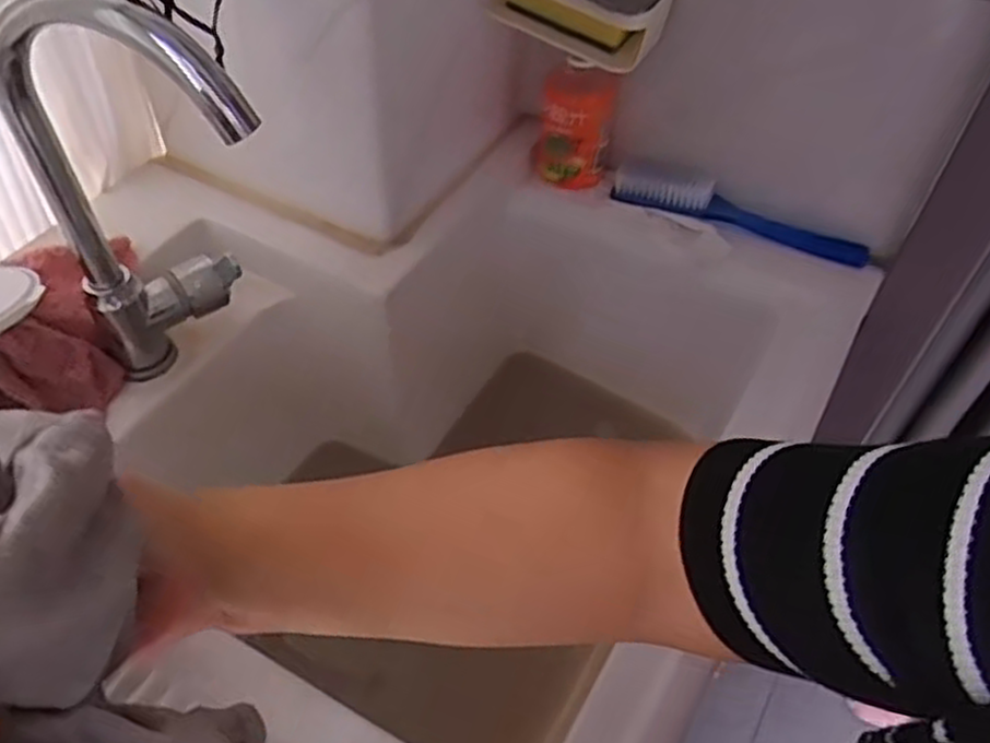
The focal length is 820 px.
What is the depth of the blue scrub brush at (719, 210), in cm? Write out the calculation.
Opposite edges: (614, 175), (868, 248)
Real size across the view ≈ 24.3 cm
Apparent size = √((868 - 614)² + (248 - 175)²) = 264 px
Distance = focal length · real size / apparent size = 820 · 24.3 / 264 = 75.5 cm
